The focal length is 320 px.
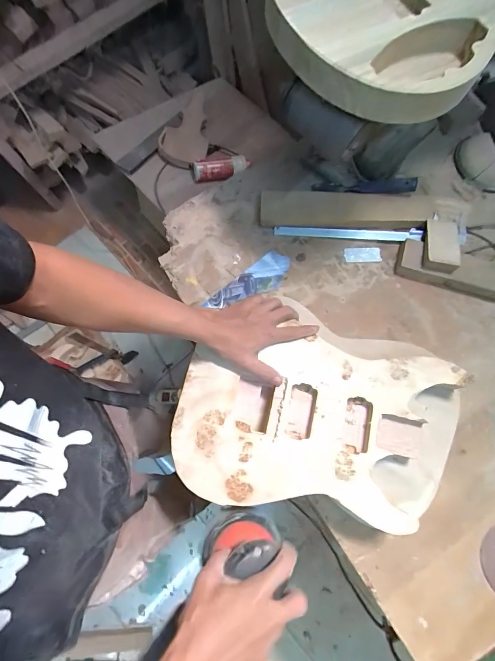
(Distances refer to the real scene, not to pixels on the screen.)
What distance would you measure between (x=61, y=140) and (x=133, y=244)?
1.459 feet

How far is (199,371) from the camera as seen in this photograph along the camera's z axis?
51.7 centimetres

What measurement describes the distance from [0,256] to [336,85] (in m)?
0.412

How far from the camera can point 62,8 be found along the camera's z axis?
972 millimetres

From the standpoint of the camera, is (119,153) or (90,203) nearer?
(119,153)

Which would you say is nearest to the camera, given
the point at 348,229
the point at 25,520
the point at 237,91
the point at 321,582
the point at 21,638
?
the point at 25,520

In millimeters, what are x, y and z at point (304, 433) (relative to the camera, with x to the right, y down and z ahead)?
(89, 159, 503)

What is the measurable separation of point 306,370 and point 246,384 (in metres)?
0.099

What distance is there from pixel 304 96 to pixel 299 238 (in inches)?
10.39

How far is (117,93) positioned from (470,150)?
1181mm

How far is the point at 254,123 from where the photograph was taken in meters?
1.224

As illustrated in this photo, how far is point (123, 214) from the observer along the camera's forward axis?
1.451 meters

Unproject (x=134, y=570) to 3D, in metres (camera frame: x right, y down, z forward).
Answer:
(-0.184, 0.391, 0.528)

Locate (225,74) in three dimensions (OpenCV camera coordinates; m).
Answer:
(-0.087, -0.995, 1.259)

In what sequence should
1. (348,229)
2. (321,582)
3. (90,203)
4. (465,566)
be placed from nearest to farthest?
(465,566)
(348,229)
(321,582)
(90,203)

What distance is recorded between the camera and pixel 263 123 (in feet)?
4.026

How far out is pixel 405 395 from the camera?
1.645ft

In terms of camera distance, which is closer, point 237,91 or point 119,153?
point 119,153

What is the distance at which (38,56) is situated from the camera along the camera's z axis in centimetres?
92.0

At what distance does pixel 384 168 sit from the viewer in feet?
2.186

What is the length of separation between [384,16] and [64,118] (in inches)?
50.22

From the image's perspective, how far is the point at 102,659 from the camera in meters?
1.043

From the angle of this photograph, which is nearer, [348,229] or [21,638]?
[21,638]
